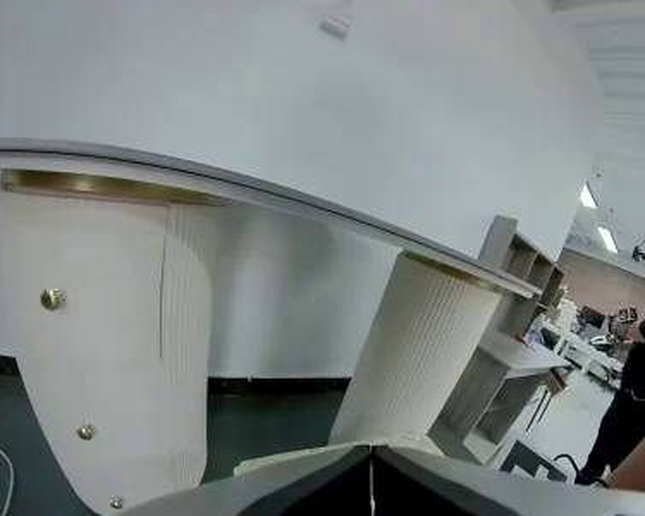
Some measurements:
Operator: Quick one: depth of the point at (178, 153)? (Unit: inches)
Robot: about 28.1 inches
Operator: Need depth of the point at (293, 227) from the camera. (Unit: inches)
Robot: about 34.4 inches
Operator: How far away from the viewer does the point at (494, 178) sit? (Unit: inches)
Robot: about 42.4 inches
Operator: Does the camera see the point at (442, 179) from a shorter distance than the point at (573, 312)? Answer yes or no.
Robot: yes
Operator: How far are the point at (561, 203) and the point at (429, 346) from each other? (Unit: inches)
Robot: about 65.2 inches
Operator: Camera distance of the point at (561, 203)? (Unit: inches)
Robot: about 52.2 inches
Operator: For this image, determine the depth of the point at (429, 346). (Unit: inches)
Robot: about 21.1 inches
